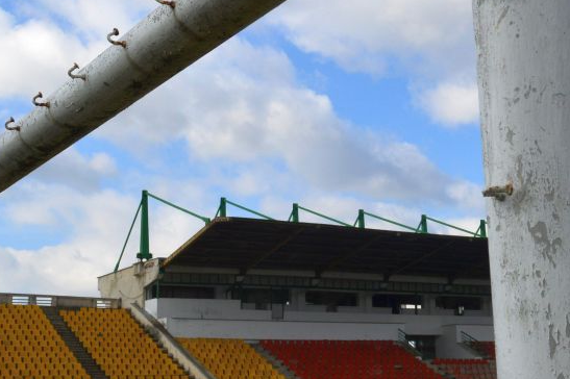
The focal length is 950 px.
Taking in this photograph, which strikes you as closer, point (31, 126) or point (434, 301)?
point (31, 126)

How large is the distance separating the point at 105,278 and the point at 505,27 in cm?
4373

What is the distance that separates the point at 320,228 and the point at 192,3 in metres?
34.3

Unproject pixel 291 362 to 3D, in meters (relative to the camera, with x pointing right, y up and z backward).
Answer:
(0.30, -6.67, -37.76)

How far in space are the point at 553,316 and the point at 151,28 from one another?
1721mm

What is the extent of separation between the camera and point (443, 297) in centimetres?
4527

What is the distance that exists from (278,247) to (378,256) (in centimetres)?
507

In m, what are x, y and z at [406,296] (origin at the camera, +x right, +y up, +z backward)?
(5.68, -4.95, -44.40)

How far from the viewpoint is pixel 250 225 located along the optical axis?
35957 mm

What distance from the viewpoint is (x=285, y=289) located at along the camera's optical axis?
41307 millimetres

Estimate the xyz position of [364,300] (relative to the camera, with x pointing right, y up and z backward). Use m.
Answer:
(3.59, -4.96, -43.16)

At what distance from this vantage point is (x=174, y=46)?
2990mm

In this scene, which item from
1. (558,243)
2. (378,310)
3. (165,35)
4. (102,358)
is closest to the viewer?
(558,243)

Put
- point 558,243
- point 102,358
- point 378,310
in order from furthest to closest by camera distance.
point 378,310 → point 102,358 → point 558,243

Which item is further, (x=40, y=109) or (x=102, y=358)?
(x=102, y=358)

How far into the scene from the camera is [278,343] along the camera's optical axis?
39644 mm

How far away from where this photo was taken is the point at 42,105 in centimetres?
368

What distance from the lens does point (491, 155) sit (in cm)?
189

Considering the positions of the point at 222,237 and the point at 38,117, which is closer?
the point at 38,117

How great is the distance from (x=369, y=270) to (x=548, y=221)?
40.6 meters

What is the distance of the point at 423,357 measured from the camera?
43.9 m

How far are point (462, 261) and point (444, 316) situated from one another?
3.37 m

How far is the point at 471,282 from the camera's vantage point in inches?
1798
